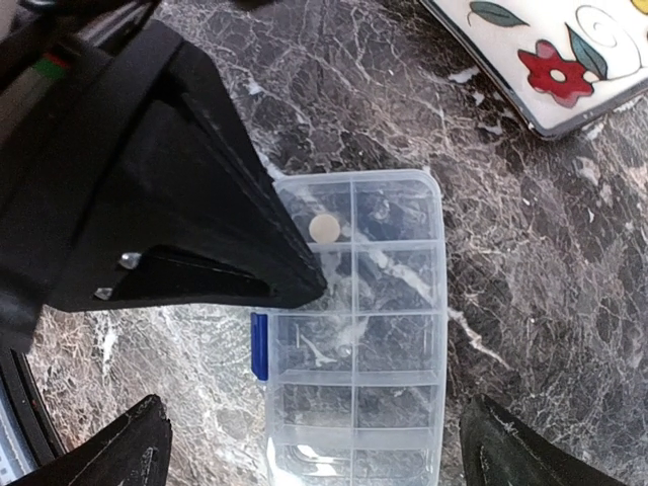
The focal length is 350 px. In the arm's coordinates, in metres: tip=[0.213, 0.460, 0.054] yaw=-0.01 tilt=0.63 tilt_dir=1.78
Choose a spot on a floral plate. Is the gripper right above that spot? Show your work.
Floral plate: pixel (568, 60)
Going straight down, the gripper lands at: (332, 387)
Gap right in the picture: about 0.124 m
Gap up in the picture: about 0.144 m
Picture right, in the arm's axes = (cos(yaw), sin(yaw)) = (cos(-0.01), sin(-0.01)) = (1.000, -0.010)
Picture up, in the arm's axes = (-sin(yaw), cos(yaw)) = (0.010, 1.000)
Move = gap right * picture right + gap up * picture up = 0.124 * (1.000, -0.010) + 0.144 * (0.010, 1.000) = (0.125, 0.143) m
Target = tip + move = (0.213, 0.460) + (0.125, 0.143) = (0.338, 0.603) m
Length of the move = sqrt(0.125^2 + 0.143^2) = 0.190 m
Lined up (within 0.02 m)? 0.190 >= 0.02, so no
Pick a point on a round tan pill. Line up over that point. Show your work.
Round tan pill: pixel (325, 230)
Going straight down, the gripper lands at: (332, 387)
Gap right in the picture: about -0.003 m
Gap up in the picture: about 0.064 m
Picture right, in the arm's axes = (cos(yaw), sin(yaw)) = (cos(-0.01), sin(-0.01)) = (1.000, -0.010)
Picture up, in the arm's axes = (-sin(yaw), cos(yaw)) = (0.010, 1.000)
Move = gap right * picture right + gap up * picture up = -0.003 * (1.000, -0.010) + 0.064 * (0.010, 1.000) = (-0.002, 0.064) m
Target = tip + move = (0.213, 0.460) + (-0.002, 0.064) = (0.211, 0.524) m
Length of the move = sqrt((-0.002)^2 + 0.064^2) = 0.064 m
Already lined up (within 0.02 m)? 0.064 >= 0.02, so no
